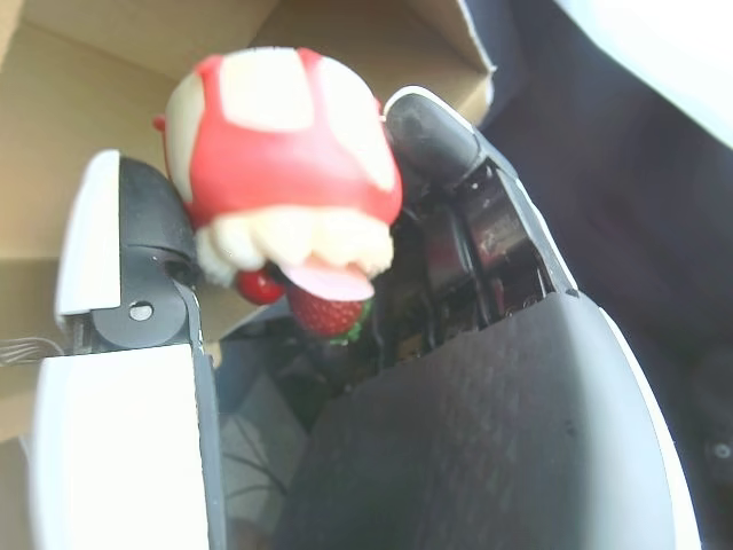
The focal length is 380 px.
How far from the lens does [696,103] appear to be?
27.8cm
